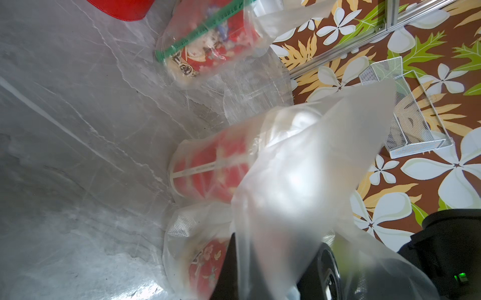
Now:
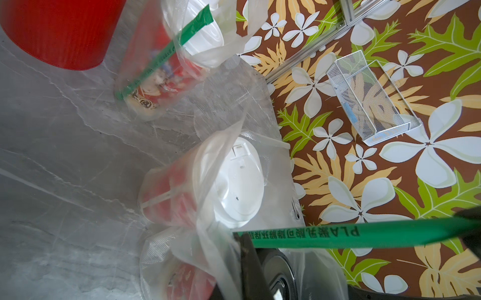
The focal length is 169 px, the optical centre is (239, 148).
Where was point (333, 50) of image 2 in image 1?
[366, 54]
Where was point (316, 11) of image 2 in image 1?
[358, 9]
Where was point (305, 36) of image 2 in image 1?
[340, 34]
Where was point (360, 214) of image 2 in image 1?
[370, 225]
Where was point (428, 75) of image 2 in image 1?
[469, 94]
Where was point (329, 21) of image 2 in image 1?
[368, 22]
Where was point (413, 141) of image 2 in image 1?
[441, 160]
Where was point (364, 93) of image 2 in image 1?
[394, 103]
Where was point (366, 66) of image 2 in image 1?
[400, 75]
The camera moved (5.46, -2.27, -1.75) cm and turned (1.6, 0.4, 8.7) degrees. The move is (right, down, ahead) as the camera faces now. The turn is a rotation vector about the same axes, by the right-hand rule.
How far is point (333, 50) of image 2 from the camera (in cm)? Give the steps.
In image 1: (366, 54)
Lens distortion: small, but non-square pixels can throw off triangulation
Estimated depth ≈ 71.1 cm
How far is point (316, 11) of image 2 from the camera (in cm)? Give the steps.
In image 1: (358, 9)
Lens distortion: small, but non-square pixels can throw off triangulation
Estimated depth ≈ 62.0 cm
